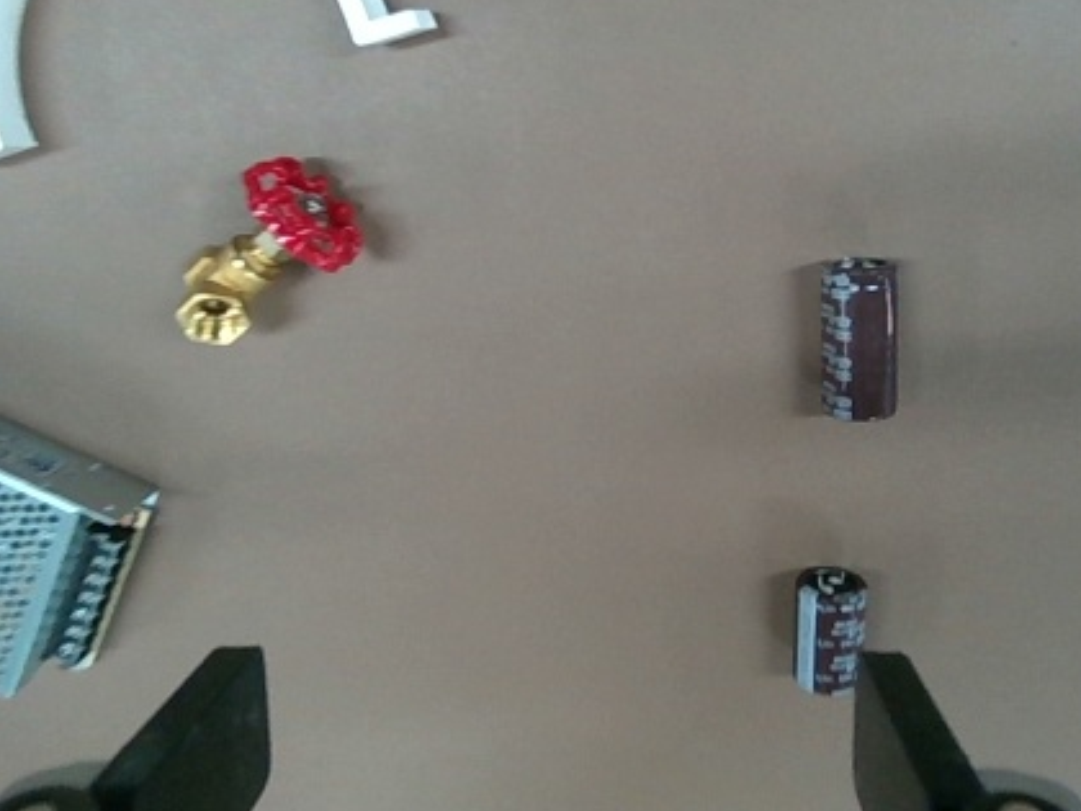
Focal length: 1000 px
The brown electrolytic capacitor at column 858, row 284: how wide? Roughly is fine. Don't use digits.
Three centimetres.

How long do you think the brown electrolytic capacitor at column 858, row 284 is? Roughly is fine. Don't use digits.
Six centimetres.

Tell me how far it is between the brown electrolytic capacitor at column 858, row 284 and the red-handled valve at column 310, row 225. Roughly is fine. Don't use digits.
Twenty-one centimetres.

